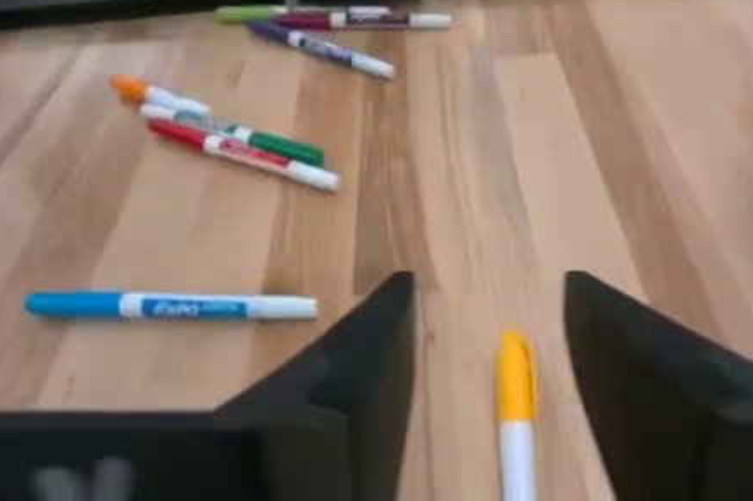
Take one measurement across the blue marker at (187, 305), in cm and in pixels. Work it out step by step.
Physical span ≈ 13.5 cm
Edge pixels: (26, 304), (316, 307)
Span in the image = √((316 − 26)² + (307 − 304)²) = 290 px
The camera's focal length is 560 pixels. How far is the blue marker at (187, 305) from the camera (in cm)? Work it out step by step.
Depth = focal length × physical span / span in the image = 560 × 13.5 / 290 = 26.1 cm
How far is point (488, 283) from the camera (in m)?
0.258
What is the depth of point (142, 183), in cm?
31.9
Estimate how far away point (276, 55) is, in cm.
40.2
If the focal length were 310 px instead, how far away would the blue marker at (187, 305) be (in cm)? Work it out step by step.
Depth = focal length × physical span / span in the image = 310 × 13.5 / 290 = 14.4 cm
